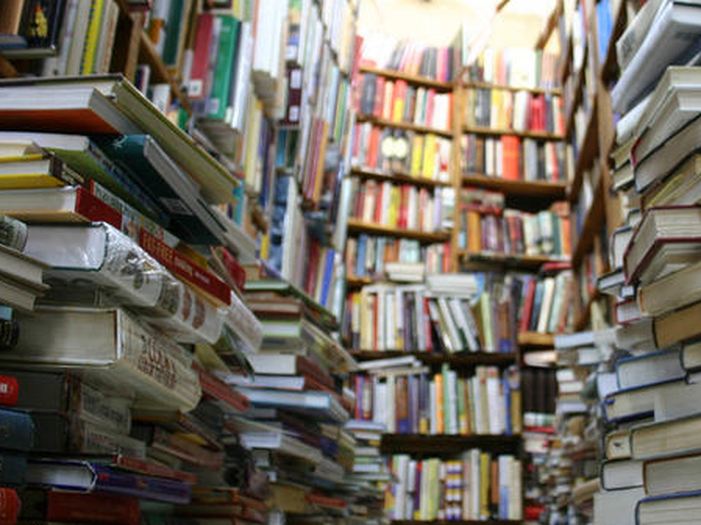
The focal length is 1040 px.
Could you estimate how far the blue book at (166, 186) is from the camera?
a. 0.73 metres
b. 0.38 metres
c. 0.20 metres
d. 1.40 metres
d.
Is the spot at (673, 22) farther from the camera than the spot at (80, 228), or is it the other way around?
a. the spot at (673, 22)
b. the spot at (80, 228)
a.
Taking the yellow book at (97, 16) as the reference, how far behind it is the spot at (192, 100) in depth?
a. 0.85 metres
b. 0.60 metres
b.
